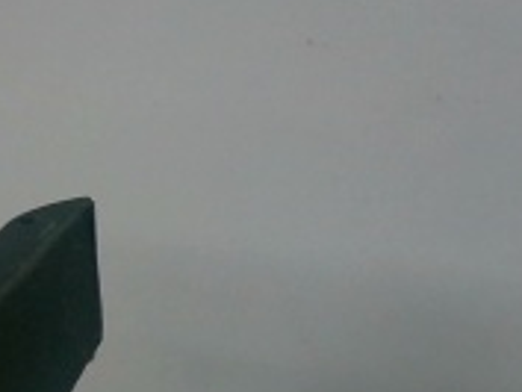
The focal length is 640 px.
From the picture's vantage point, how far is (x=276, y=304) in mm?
170

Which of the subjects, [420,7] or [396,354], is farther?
[420,7]

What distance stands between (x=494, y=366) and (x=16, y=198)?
14.6cm

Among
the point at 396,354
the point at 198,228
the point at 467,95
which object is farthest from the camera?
the point at 467,95

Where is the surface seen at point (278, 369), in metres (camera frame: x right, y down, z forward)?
(0.005, 0.043, 0.159)

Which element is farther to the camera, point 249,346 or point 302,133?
point 302,133

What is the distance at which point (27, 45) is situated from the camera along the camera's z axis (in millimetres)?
249

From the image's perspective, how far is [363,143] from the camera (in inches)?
7.96

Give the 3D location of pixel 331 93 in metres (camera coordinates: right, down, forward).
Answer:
(0.024, -0.035, 0.217)

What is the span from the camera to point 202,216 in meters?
0.190

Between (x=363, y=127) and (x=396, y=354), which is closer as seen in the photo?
(x=396, y=354)

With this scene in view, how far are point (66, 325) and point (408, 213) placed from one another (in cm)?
12.1

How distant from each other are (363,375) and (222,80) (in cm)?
11.6

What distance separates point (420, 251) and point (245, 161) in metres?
0.061

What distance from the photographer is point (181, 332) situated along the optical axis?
0.168m

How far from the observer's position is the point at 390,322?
164 mm

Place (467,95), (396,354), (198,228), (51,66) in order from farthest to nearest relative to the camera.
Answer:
(51,66), (467,95), (198,228), (396,354)

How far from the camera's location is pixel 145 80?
0.754 ft

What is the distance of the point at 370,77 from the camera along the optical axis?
0.722 feet

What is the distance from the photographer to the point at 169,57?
0.236 metres

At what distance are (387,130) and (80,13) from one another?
0.135 meters

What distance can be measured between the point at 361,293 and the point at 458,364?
3.0cm

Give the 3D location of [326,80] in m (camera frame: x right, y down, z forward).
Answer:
(0.023, -0.040, 0.221)
